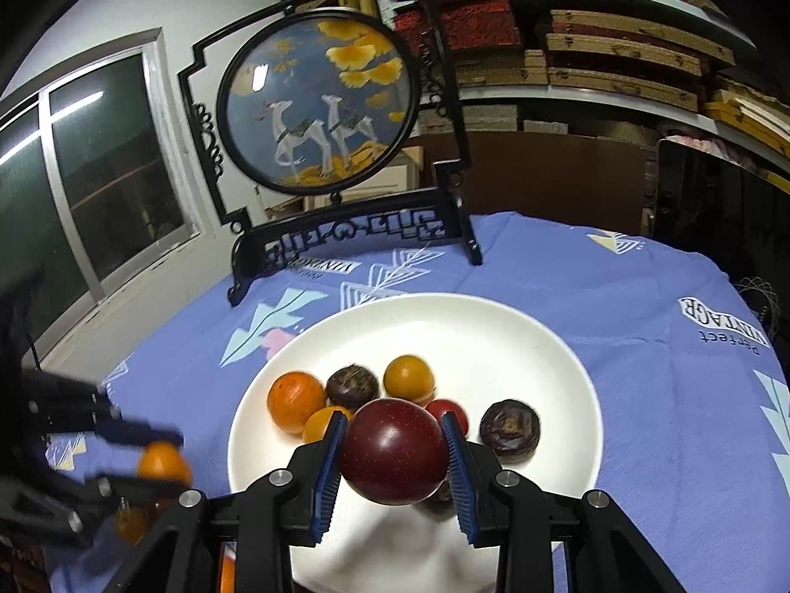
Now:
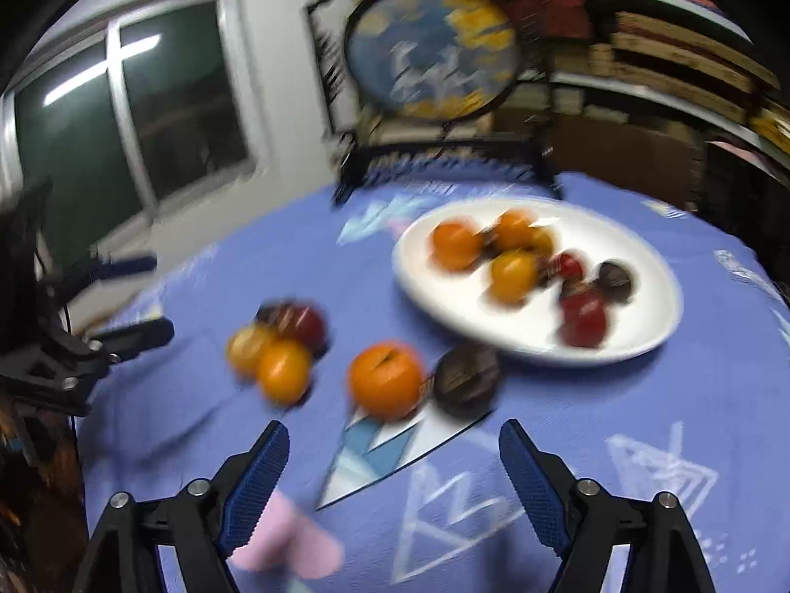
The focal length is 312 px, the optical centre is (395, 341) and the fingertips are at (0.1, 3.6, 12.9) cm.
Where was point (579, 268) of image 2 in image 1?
[459, 423]
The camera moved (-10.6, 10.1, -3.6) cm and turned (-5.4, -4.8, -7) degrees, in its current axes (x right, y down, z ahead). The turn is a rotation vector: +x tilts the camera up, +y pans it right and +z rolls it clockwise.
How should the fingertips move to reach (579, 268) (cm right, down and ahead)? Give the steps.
In image 1: (459, 423)
Lens distortion: too large to triangulate
Depth ≈ 22.0 cm
Right of the camera ≈ 15.2 cm
Down from the camera ≈ -6.0 cm
Offset = (right, down, depth) - fingertips = (15.2, -6.0, 22.0) - (0.1, 3.6, 12.9) = (15.1, -9.6, 9.1) cm
Between the fingers? no
